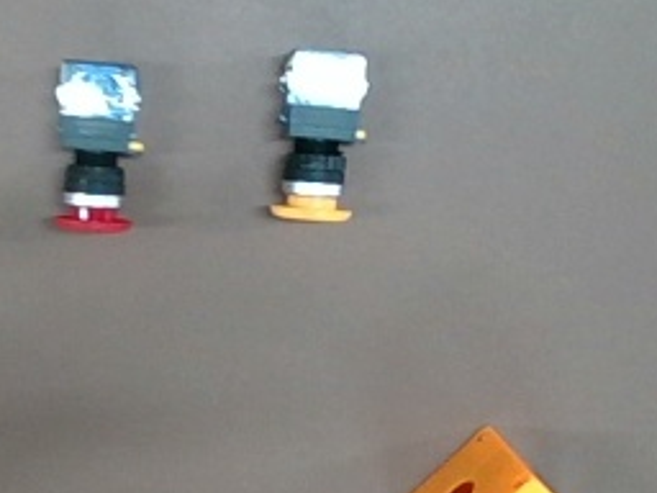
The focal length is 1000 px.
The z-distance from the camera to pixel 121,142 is 46.2 centimetres.
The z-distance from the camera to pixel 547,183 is 52.4 centimetres.
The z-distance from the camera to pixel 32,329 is 49.7 centimetres.
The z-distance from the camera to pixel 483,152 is 51.6 centimetres.
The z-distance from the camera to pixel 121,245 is 49.7 centimetres.
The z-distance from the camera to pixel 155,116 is 48.9 centimetres.
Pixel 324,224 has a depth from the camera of 51.1 centimetres.
